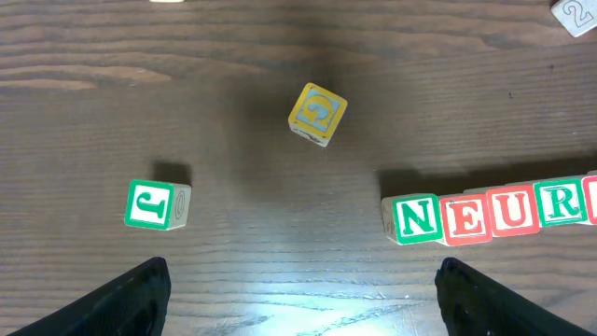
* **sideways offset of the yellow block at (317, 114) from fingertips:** 1.1 cm right
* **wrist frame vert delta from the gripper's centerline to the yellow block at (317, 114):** 1.7 cm up
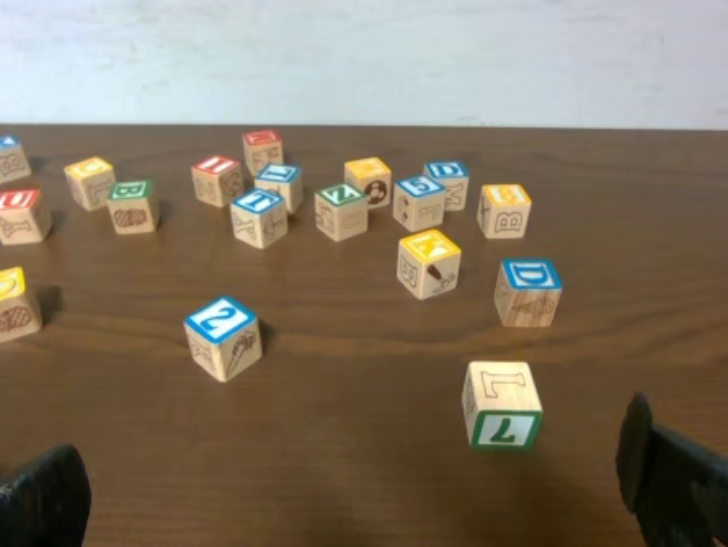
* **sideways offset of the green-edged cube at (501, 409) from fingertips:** 7.0 cm right
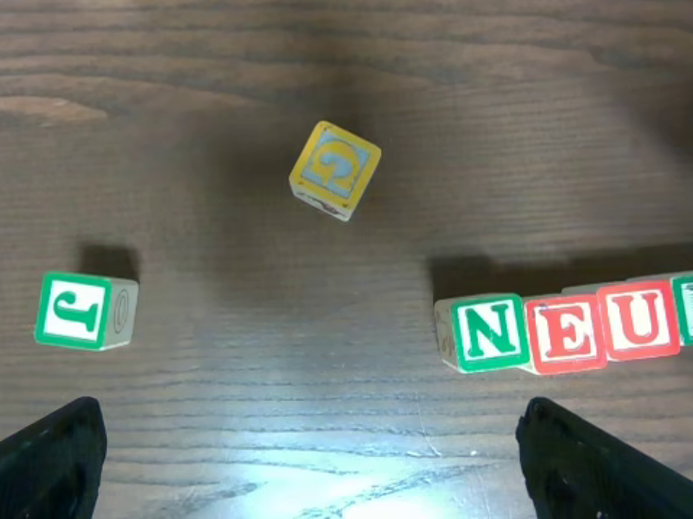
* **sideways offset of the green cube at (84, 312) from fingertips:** 9.3 cm left
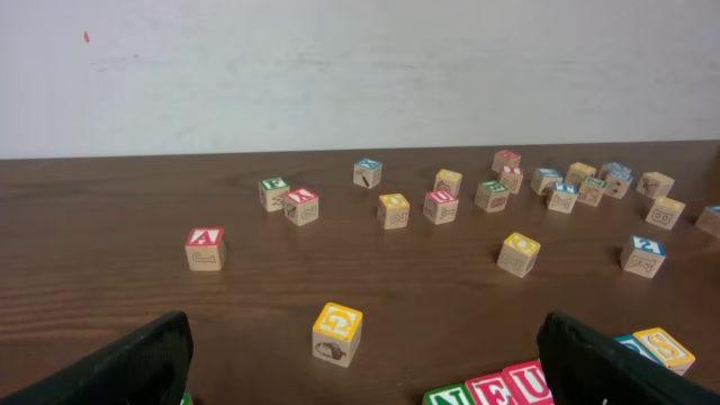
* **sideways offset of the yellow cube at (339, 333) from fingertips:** 1.6 cm left
